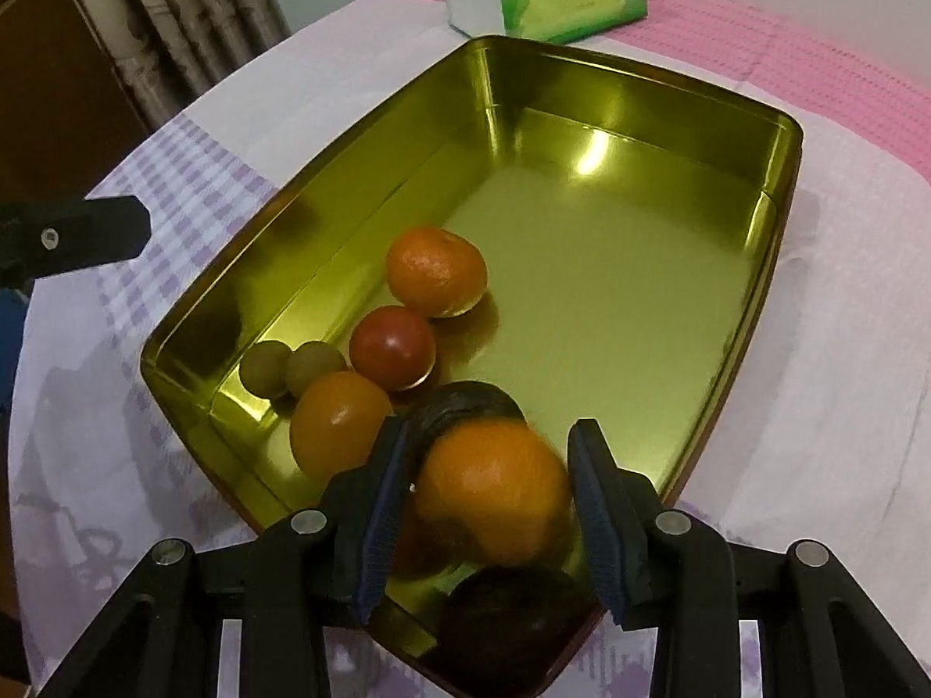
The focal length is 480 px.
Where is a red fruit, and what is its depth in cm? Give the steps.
Location: (394, 345)
Opposite edges: (359, 323), (430, 371)
Apparent size = √((430 - 359)² + (371 - 323)²) = 86 px
Actual size ≈ 3.0 cm
Distance = focal length · actual size / apparent size = 480 · 3.0 / 86 = 16.7 cm
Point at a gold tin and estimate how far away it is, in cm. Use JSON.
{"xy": [642, 128], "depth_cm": 22.5}
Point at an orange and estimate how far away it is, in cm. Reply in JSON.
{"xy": [498, 492], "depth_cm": 9.6}
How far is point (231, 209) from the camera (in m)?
0.26
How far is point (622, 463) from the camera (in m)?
0.15
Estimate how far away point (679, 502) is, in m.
0.14
